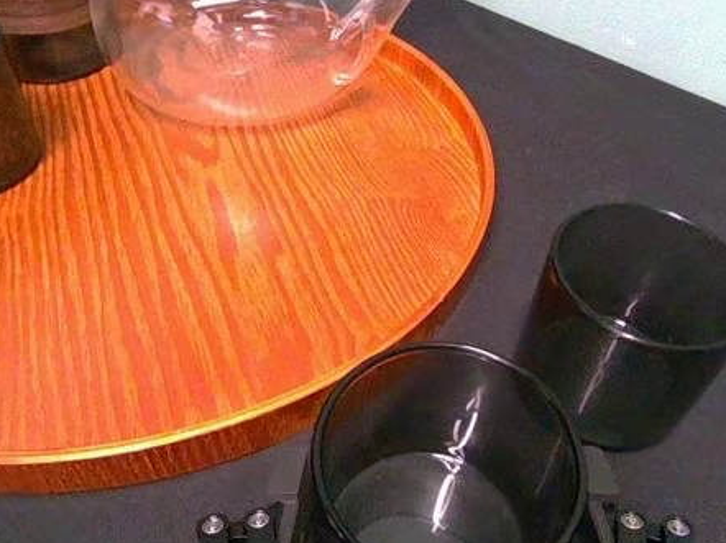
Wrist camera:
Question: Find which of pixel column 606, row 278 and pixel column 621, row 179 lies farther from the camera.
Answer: pixel column 621, row 179

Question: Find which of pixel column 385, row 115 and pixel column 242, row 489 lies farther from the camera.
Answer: pixel column 385, row 115

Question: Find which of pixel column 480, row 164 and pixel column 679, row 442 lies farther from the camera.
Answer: pixel column 480, row 164

